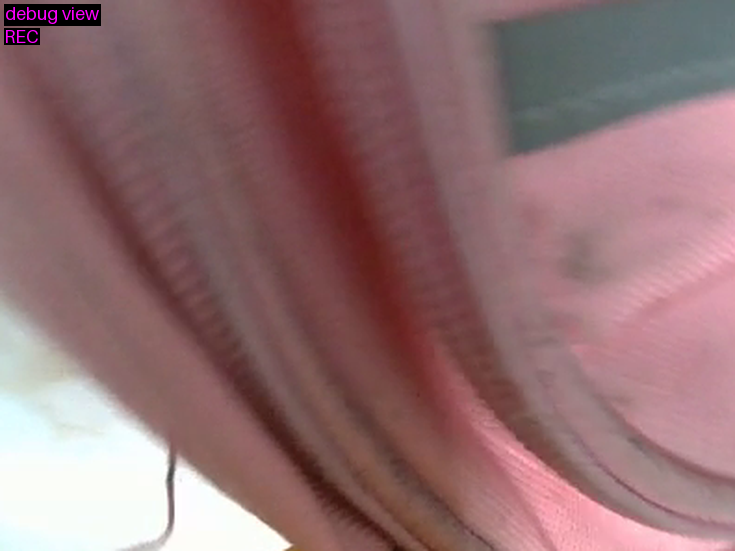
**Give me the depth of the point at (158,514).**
Roughly 7.8 inches from the viewpoint.

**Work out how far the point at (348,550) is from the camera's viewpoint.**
Depth: 3.1 inches.

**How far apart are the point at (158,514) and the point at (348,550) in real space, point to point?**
My estimate is 5.4 inches.

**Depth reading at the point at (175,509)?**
The point at (175,509) sits about 7.9 inches away.

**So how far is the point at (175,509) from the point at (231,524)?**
Best guess: 0.7 inches.

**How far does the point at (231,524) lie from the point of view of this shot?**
Depth: 8.2 inches.

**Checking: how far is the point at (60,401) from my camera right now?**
Roughly 7.2 inches from the viewpoint.

